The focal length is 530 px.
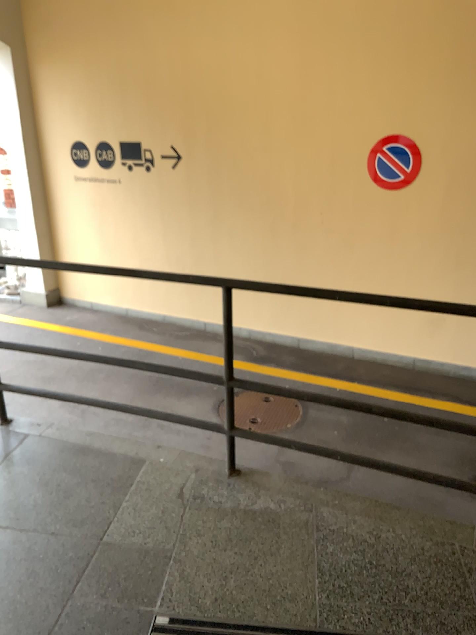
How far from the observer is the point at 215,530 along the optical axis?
2.11 metres

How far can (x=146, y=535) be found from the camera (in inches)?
82.3

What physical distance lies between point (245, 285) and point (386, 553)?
3.77ft

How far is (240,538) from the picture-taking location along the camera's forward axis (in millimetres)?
2070

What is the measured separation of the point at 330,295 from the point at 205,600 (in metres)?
1.14

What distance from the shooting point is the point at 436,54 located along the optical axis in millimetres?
4613

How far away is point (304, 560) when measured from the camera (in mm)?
1952

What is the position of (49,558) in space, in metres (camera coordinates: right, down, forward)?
(-0.70, 0.93, 1.99)

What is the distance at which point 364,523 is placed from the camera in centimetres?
212

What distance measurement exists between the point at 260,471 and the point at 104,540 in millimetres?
824

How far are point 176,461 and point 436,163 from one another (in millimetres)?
3875

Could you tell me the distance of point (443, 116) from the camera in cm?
468

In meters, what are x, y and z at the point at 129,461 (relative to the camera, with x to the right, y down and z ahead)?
(-0.52, 0.72, 2.54)

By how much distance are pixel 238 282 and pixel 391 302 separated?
0.60 meters

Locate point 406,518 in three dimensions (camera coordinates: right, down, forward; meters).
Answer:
(0.68, 0.84, 2.14)

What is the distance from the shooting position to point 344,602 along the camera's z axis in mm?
1783

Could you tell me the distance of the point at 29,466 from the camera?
2.51 m

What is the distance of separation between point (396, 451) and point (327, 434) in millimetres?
547
